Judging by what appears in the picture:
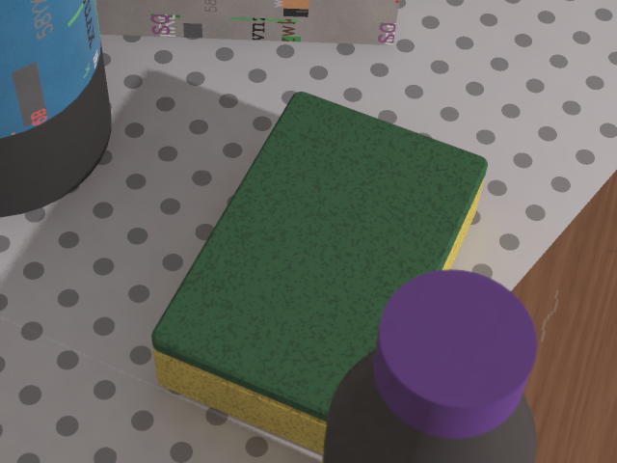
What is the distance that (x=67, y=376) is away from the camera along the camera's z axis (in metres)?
0.382

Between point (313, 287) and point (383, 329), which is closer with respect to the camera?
point (383, 329)

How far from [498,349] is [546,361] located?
6.27 inches

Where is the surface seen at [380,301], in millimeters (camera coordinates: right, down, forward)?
(21, 20, 368)

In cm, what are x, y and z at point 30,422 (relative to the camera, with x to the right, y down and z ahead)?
(-8.2, 5.6, 37.3)

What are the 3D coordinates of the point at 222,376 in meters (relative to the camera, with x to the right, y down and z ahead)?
(-0.024, 0.041, 0.357)

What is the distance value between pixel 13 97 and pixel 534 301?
0.173 meters

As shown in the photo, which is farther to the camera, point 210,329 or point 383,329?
point 210,329

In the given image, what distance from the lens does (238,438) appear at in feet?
1.224

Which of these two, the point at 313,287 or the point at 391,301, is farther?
the point at 313,287

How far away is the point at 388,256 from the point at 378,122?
51 mm

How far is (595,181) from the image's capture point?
432 millimetres

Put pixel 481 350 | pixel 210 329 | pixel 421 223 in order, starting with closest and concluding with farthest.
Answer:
pixel 481 350, pixel 210 329, pixel 421 223

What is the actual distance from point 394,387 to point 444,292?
0.021 m

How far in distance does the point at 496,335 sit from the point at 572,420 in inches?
5.99

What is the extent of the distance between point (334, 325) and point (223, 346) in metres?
0.032

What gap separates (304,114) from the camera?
16.02 inches

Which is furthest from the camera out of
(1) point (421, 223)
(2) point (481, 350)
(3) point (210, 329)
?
(1) point (421, 223)

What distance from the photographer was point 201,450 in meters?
0.370

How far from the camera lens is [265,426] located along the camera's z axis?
14.60 inches

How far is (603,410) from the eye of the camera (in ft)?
1.257

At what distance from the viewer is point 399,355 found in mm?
237

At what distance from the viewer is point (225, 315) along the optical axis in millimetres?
364
